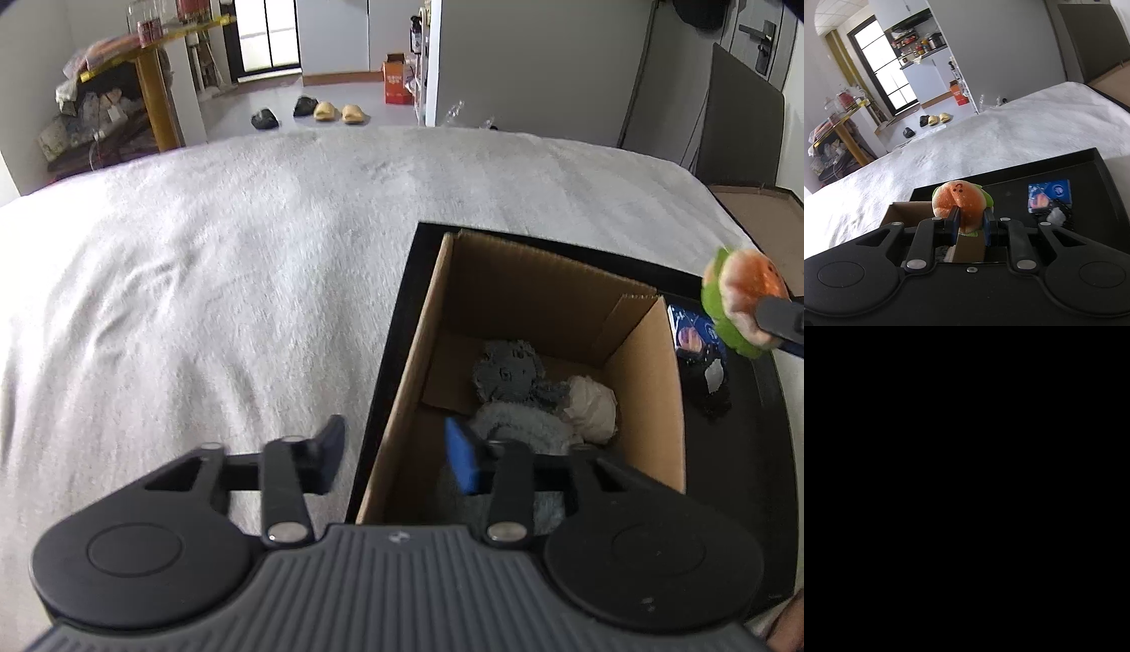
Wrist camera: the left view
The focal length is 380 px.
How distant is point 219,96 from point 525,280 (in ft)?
9.931

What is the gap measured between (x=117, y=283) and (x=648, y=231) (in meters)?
0.688

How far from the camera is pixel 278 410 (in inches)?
9.99

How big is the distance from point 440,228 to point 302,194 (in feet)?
0.710

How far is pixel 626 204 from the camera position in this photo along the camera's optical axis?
45.1cm

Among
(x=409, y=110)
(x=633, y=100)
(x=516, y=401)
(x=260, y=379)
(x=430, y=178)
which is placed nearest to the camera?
(x=516, y=401)

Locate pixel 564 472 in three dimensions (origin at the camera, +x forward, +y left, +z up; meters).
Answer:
(0.084, -0.043, -0.036)

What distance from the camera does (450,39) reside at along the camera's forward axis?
106.8cm

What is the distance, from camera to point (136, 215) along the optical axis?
443 millimetres

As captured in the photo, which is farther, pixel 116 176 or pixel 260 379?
pixel 116 176

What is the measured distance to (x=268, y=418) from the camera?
0.250m

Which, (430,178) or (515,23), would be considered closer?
(430,178)

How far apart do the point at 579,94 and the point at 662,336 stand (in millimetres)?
1564

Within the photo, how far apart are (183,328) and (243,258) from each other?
4.07 inches

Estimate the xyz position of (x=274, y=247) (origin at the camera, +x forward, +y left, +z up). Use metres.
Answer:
(0.379, 0.132, 0.093)

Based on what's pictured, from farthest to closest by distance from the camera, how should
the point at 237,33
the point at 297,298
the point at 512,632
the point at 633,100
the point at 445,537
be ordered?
the point at 237,33 > the point at 633,100 > the point at 297,298 > the point at 445,537 > the point at 512,632

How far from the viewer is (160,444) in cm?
23.6

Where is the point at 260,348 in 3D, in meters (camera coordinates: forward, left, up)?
(0.291, 0.112, -0.012)

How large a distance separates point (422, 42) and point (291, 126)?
0.789 meters

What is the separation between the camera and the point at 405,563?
0.052 metres

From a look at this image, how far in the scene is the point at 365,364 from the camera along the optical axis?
0.284 meters

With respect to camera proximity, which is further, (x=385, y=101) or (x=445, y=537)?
(x=385, y=101)

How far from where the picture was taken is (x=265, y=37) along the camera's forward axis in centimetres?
210.7
